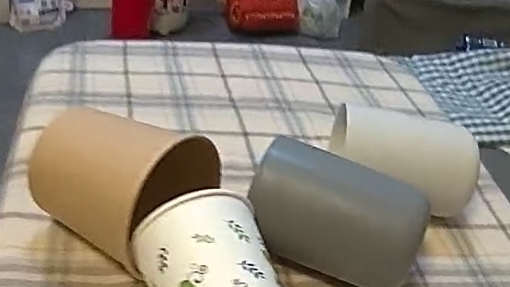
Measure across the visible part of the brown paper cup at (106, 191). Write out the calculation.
Real size: about 7.6 cm
Endpoints: (76, 234), (153, 126)
Size in the image = sqrt((153 - 76)^2 + (234 - 126)^2) = 133 px
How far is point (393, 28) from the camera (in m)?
1.10
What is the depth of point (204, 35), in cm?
183.4
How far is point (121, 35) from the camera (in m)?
1.72
